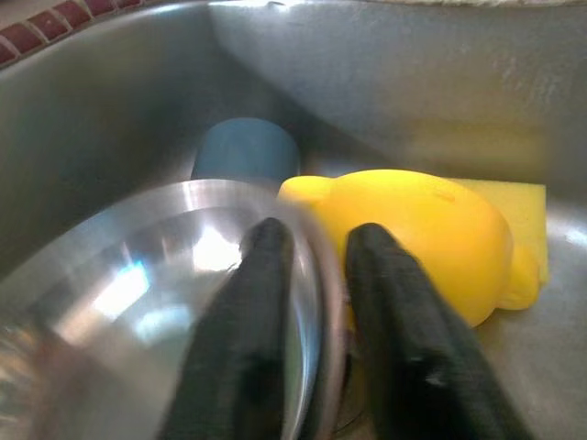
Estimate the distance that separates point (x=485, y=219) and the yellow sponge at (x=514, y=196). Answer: 8.7 cm
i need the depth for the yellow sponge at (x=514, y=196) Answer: 21.8 cm
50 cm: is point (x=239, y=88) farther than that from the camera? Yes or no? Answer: No
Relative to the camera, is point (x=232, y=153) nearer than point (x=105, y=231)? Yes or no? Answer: No
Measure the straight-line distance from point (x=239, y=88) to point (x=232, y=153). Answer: 6.1 cm
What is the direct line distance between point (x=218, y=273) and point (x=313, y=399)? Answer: 9.3 cm
